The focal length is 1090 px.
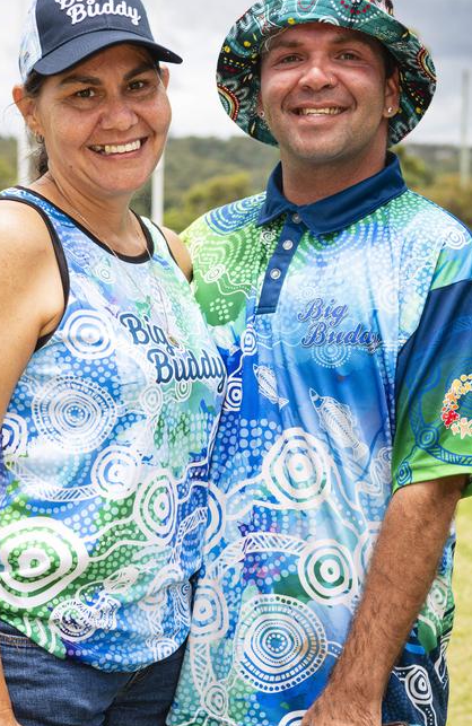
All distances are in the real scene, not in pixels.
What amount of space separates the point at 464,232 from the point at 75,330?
0.81 metres

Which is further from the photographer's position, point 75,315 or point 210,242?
point 210,242

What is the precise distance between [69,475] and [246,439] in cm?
44

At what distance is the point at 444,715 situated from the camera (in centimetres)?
227

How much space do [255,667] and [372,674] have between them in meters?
0.25

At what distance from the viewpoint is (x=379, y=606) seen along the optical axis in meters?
2.10

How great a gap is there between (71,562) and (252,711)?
1.77ft

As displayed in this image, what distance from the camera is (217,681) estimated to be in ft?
7.35

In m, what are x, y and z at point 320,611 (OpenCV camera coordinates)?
(0.17, 0.51, 2.19)

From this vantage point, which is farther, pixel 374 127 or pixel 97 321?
pixel 374 127

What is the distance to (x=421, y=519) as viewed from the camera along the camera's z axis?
6.91 ft

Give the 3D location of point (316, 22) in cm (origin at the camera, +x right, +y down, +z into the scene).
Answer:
(17, -73, 238)

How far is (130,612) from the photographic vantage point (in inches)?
82.2

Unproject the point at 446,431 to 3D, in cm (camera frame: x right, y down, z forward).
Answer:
(41, 13, 209)

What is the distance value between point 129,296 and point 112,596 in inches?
22.9

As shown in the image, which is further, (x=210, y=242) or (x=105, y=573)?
(x=210, y=242)

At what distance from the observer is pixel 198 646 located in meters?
2.26

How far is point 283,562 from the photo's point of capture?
7.23 ft

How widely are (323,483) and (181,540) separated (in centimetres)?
31

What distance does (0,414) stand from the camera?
193cm

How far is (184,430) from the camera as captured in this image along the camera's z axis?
2.17 m
